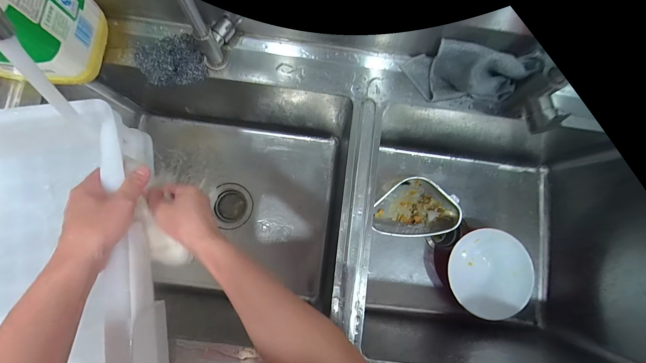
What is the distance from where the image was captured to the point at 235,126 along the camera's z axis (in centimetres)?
70.9

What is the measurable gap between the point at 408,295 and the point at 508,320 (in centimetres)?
22.2

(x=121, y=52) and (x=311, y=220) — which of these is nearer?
(x=121, y=52)

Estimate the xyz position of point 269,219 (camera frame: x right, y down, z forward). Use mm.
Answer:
(-131, 94, 674)

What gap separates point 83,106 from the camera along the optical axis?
33.7cm

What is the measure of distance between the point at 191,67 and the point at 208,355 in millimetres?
444

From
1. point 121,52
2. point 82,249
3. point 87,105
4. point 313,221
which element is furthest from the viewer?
point 313,221

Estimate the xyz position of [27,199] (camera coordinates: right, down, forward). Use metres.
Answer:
(-0.440, 0.027, 0.409)

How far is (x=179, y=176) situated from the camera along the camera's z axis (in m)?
0.675

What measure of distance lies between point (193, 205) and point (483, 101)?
0.489 meters

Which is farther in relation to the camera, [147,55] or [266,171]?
[266,171]

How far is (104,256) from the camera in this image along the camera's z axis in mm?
281

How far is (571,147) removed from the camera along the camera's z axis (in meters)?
0.592

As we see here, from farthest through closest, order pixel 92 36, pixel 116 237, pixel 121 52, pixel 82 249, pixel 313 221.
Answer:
pixel 313 221, pixel 121 52, pixel 92 36, pixel 116 237, pixel 82 249

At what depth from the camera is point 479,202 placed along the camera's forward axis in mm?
711

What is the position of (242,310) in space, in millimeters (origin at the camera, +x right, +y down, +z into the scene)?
(-92, 148, 313)

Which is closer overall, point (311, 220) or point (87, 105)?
point (87, 105)

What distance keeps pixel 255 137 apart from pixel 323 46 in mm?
311

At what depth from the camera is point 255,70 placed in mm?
480

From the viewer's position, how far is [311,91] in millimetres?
472

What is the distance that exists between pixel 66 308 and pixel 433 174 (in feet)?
2.315

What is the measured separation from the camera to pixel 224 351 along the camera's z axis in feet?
1.348

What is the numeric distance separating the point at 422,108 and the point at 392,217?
298 mm
